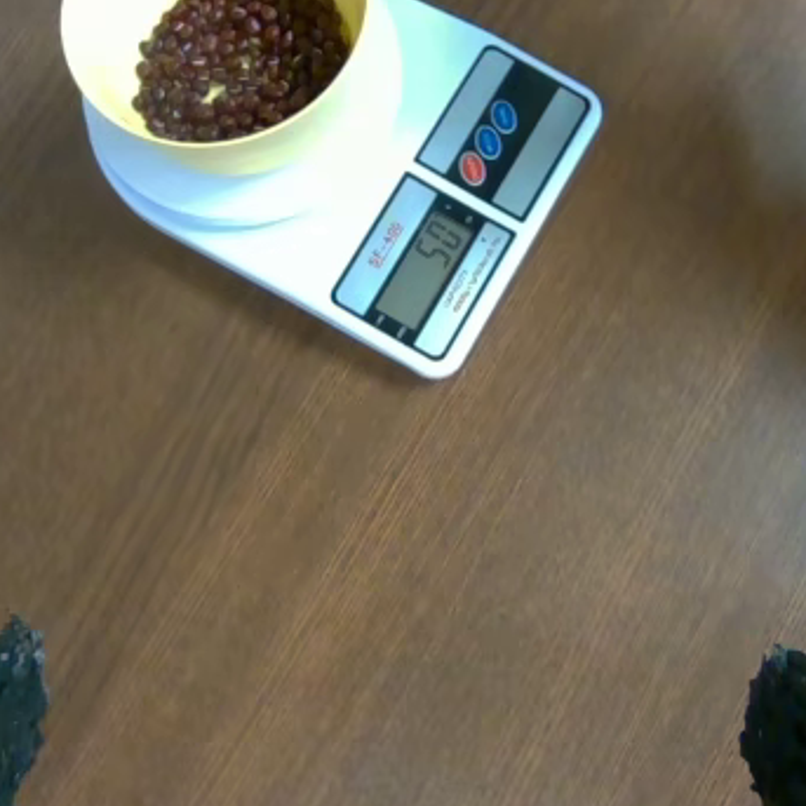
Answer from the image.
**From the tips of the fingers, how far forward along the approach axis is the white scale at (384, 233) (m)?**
0.261 m

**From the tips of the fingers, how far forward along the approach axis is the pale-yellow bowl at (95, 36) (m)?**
0.265 m

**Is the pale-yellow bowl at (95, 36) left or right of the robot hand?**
left

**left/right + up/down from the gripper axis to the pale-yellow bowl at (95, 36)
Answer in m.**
left 0.124 m, then up 0.075 m

